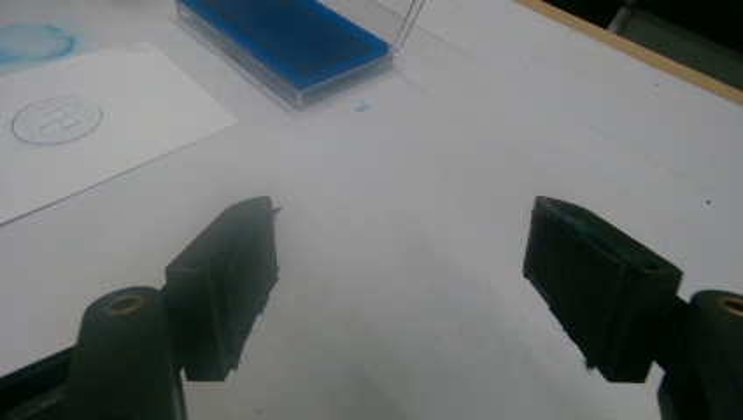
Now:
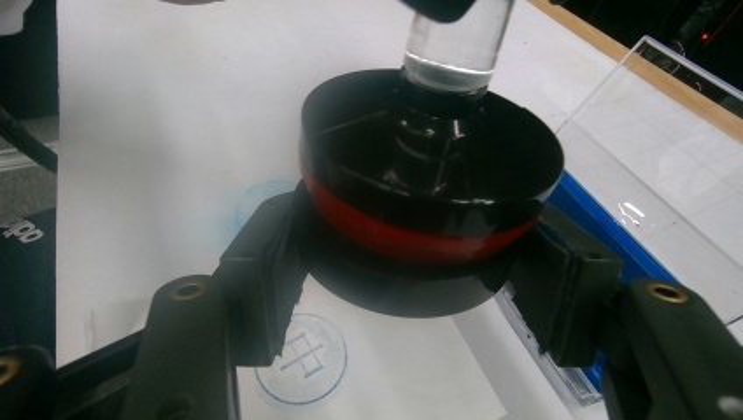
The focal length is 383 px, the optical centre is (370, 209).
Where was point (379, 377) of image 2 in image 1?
[131, 120]
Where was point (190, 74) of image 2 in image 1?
out of view
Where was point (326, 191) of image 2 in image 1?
moved
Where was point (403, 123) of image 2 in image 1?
moved
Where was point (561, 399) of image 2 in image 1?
[283, 110]
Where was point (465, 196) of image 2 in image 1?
moved
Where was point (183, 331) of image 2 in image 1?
on the gripper
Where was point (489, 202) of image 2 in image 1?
moved
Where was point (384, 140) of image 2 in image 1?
moved
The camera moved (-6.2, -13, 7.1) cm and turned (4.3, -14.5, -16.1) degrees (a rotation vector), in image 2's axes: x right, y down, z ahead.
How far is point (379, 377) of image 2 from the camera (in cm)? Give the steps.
Same point in image 1: (131, 120)
Lens distortion: small
With the camera's turn undone = (131, 120) rotated by (-4.3, 14.5, 16.1) degrees = (276, 115)
Parallax in y = 115 − 377 = -262 px
Pixels from centre = 115 − 209 = -94 px
Depth = (focal length × move down − pixels from centre × move ahead) ÷ parallax = (383 × (-13) − (-94) × 7.1) ÷ (-262) = (-4979 − (-667.4)) ÷ (-262) = -4311.6 ÷ (-262) = 16.5 cm
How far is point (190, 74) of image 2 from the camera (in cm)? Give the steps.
Same point in image 1: out of view, so can't triangulate
Depth ≈ 28.4 cm
